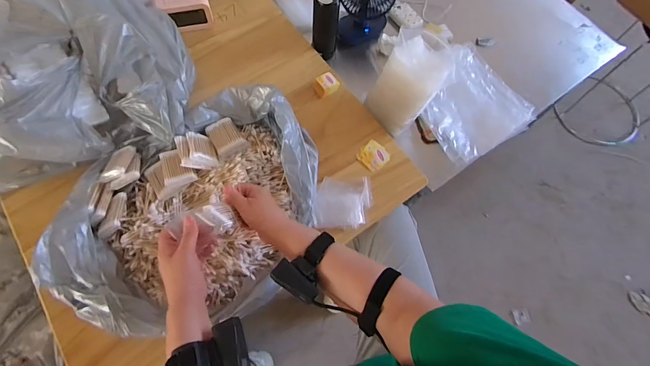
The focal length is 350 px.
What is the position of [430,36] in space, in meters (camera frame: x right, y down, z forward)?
(0.220, -0.306, 0.727)

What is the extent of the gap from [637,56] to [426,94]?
137.4 cm

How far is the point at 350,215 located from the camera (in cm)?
73.8

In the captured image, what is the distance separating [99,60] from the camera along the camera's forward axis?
65.9cm

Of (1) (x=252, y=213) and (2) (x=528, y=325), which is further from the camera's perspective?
(2) (x=528, y=325)

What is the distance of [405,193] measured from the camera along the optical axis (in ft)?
2.614

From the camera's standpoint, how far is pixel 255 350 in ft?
3.574

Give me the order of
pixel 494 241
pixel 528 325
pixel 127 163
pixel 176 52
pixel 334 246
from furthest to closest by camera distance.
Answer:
pixel 494 241, pixel 528 325, pixel 176 52, pixel 127 163, pixel 334 246

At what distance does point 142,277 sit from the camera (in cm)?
62.0

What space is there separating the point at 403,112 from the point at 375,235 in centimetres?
28.6

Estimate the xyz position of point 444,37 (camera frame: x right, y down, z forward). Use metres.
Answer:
(0.351, -0.428, 1.028)

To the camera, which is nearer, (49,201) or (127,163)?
(127,163)

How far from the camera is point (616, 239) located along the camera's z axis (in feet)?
4.360

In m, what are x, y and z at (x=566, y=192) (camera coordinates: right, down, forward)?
(0.977, 0.037, 1.411)

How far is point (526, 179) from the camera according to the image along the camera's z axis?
140.5 cm

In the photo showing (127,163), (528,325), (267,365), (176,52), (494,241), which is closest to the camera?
(127,163)

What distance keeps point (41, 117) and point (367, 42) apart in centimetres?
81.5

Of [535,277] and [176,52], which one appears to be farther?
[535,277]

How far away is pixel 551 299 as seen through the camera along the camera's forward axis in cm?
123.5

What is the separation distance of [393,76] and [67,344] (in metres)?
0.822

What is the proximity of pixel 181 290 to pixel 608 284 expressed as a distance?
4.782ft

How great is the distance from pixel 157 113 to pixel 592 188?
1630mm

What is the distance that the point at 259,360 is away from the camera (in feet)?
3.467
